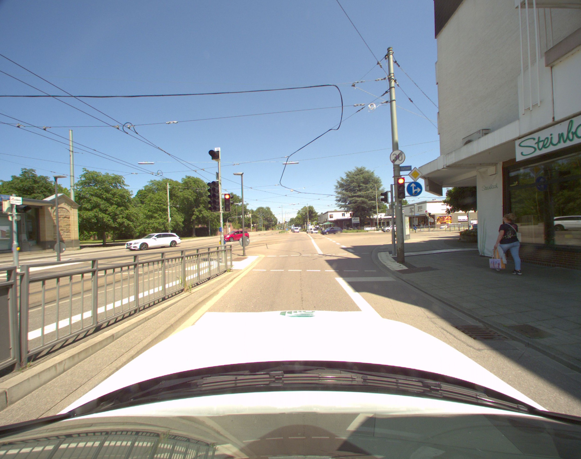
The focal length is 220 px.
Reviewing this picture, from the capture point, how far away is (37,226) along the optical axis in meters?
21.4

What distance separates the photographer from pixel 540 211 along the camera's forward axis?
286 inches

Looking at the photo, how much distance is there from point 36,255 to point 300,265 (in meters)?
23.0

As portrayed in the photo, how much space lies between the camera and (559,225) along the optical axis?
6206mm

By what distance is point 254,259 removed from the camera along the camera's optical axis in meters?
10.8

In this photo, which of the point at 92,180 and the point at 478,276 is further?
the point at 92,180

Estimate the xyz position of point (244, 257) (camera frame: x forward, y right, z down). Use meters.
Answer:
(11.66, -2.68, 1.55)

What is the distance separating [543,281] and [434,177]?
5705 millimetres

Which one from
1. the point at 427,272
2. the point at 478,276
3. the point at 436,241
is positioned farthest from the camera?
the point at 436,241

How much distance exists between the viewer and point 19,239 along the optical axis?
17.7 metres

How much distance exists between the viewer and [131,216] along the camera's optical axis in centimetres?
2782

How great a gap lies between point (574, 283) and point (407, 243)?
37.0 ft

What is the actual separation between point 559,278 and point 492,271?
122 cm

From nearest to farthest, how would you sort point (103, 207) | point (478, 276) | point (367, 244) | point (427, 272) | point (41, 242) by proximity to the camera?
point (478, 276)
point (427, 272)
point (367, 244)
point (41, 242)
point (103, 207)

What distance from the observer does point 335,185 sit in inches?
2589

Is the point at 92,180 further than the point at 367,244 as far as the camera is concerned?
Yes

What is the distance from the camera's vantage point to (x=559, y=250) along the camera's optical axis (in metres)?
5.89

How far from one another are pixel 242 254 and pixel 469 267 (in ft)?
34.4

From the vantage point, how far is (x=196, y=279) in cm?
520

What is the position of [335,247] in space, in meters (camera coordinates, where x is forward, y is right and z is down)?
(15.91, 3.02, 1.40)

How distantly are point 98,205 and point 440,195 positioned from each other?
33356 millimetres

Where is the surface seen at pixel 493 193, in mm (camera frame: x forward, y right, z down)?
(7723, 7049, -1207)

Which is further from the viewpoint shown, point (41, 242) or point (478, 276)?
point (41, 242)
